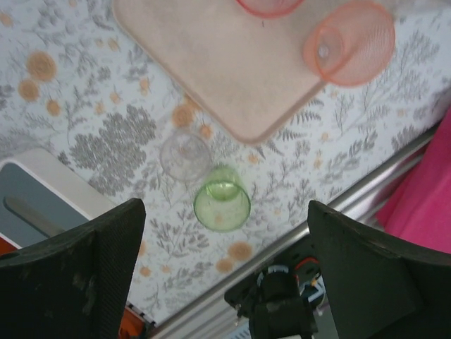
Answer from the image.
In the direction the gripper is pointing, how far off is the small grey box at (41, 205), in centimetres? Roughly is fine. Just the number.
13

left/right distance from the fingertips to the small grey box
I need it in centimetres. Roughly is fine.
left by 26

find the forward offset of the green tumbler from the fingertips along the gripper's axis
I need it in centimetres. Roughly is fine. Just the number.
15

